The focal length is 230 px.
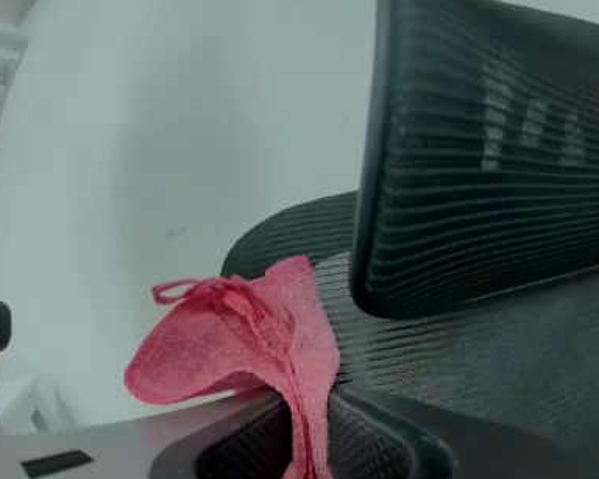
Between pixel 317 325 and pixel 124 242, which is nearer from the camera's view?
pixel 317 325

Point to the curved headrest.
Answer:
(542, 138)

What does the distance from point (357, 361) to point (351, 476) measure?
0.07 meters

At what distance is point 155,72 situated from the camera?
28.3cm

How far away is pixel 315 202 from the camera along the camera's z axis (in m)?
0.15

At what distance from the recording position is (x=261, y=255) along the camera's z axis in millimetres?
146

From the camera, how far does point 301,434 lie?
8.0 centimetres

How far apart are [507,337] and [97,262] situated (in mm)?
505

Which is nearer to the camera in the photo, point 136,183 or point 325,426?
point 325,426

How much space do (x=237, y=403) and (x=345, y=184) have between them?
7.70 inches

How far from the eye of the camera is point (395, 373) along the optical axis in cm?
11.8

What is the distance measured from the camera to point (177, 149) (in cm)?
27.3

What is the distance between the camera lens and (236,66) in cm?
24.8

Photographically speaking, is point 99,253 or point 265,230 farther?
point 99,253

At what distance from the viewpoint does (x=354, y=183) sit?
0.22 metres

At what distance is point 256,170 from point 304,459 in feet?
0.79

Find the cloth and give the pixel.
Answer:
(230, 340)

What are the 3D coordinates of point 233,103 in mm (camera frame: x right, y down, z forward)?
(-75, -154, 250)

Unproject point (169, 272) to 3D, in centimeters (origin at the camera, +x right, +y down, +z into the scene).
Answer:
(-16.9, 3.9, 28.4)

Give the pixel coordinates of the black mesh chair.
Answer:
[565, 344]
